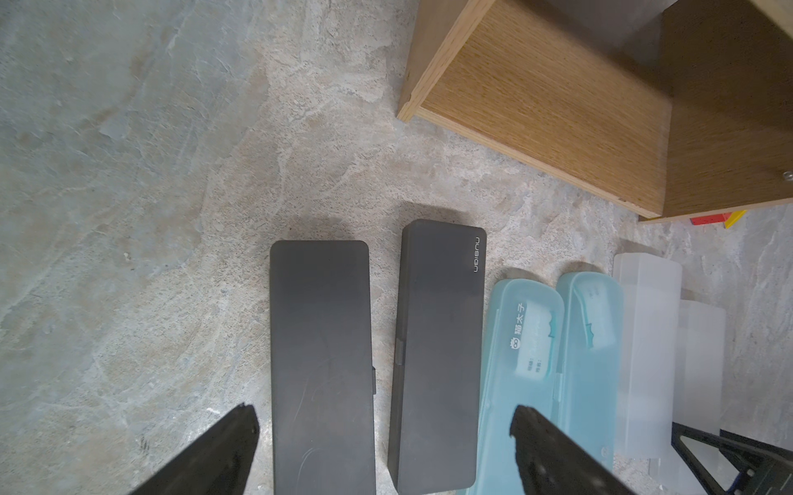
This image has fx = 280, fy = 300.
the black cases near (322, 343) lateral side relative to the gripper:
left
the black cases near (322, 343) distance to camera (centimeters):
19
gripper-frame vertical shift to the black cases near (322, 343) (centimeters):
5 down
